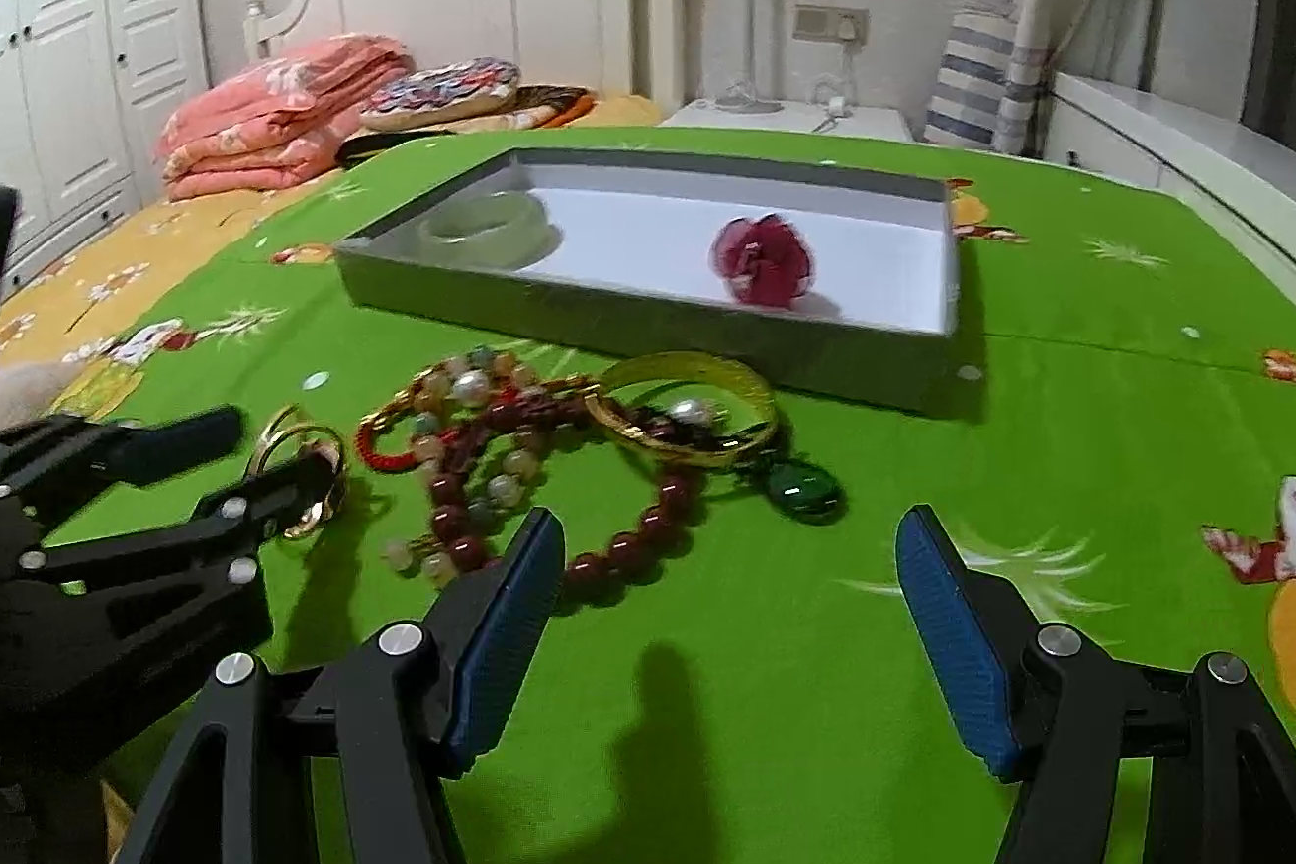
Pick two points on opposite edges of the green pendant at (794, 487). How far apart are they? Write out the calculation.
Real size ≈ 2.5 cm
Edges: (765, 474), (841, 508)
Size in pixels = √((841 - 765)² + (508 - 474)²) = 83 px
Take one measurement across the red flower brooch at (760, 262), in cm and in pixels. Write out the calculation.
Real size ≈ 3.4 cm
Edges: (728, 286), (798, 236)
Size in pixels = √((798 - 728)² + (286 - 236)²) = 86 px
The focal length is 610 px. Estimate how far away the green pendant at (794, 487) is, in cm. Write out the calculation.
Distance from the camera = focal length · real size / size in pixels = 610 · 2.5 / 83 = 18.4 cm
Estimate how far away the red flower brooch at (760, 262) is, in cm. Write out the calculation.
Distance from the camera = focal length · real size / size in pixels = 610 · 3.4 / 86 = 24.1 cm
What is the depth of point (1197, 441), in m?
0.19
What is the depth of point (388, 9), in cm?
132.7
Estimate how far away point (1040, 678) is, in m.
0.07
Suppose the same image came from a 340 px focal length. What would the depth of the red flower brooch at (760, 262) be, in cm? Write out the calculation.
Distance from the camera = focal length · real size / size in pixels = 340 · 3.4 / 86 = 13.4 cm
